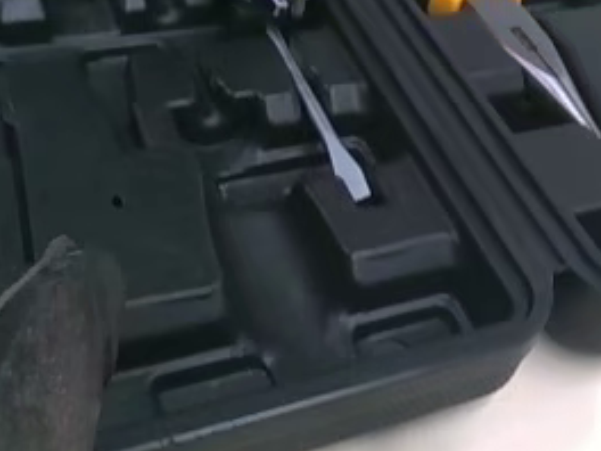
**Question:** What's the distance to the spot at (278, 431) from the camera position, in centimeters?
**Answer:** 17.9 centimeters

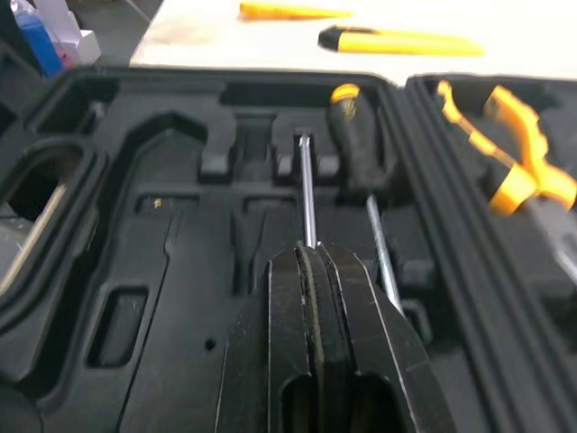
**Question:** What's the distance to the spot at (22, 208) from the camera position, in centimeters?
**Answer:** 14.9 centimeters

